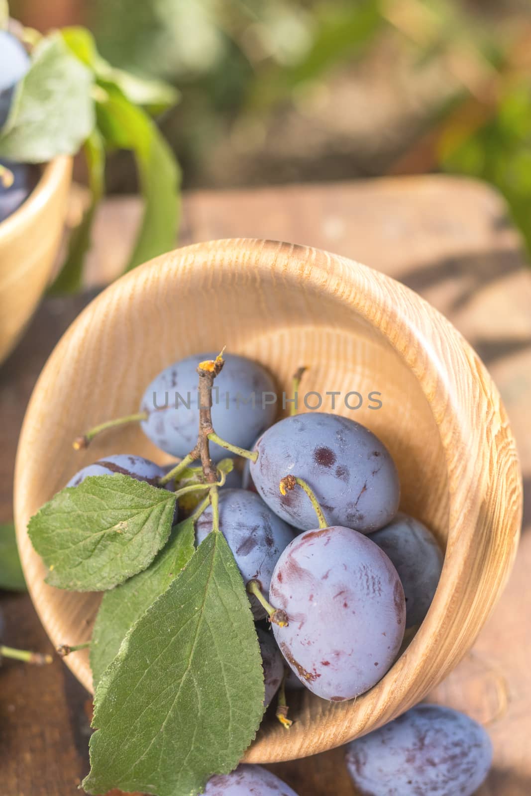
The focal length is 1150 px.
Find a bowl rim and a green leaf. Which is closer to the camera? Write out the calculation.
Bowl rim: pixel (452, 422), depth ≈ 27.0 cm
Green leaf: pixel (150, 172), depth ≈ 41.5 cm
Comparison: 27.0 < 41.5
Closer: bowl rim
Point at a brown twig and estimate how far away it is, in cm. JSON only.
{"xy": [205, 416], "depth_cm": 29.3}
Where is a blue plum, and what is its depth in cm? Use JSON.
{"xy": [338, 611], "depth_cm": 26.8}
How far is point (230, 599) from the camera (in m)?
0.28
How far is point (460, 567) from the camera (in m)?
0.26
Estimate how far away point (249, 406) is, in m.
0.32
